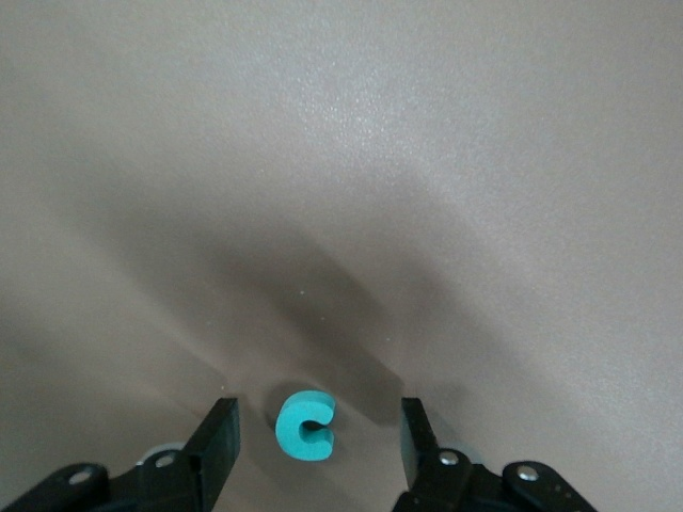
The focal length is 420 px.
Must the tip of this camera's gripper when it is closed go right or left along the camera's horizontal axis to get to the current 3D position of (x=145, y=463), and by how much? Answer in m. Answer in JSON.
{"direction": "left", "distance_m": 0.044}

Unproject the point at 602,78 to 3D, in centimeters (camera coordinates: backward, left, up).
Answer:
(-14.0, -8.8, 6.2)

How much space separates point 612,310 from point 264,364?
13.3 centimetres

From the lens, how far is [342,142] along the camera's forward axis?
14.5 centimetres

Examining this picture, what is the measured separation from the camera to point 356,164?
14.6 centimetres

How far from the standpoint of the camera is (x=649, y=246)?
5.89 inches

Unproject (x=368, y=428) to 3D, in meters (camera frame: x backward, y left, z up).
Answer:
(-0.164, -0.010, -0.067)

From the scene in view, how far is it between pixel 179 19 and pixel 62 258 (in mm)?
96

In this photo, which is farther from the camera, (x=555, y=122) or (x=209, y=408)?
(x=209, y=408)

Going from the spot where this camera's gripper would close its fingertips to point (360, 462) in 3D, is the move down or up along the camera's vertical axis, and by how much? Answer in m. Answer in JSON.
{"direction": "down", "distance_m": 0.020}

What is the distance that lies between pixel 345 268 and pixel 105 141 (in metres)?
0.097

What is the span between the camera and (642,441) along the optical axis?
0.535 ft

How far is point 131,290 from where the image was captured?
15.6 centimetres

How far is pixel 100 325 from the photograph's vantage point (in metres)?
0.158

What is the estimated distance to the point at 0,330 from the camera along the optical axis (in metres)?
0.159

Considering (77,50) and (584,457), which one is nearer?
(77,50)

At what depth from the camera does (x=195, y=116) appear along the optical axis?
0.144m

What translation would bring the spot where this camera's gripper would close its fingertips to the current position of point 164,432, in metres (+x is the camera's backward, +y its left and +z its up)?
(-0.002, 0.062, -0.007)

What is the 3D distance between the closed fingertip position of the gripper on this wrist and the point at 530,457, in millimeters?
87

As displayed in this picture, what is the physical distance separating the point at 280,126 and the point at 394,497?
15.3cm

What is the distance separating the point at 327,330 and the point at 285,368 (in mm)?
23

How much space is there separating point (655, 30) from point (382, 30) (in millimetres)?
91

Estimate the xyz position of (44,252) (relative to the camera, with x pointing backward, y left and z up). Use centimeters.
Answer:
(-15.4, 11.3, 0.3)

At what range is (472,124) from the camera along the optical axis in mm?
143
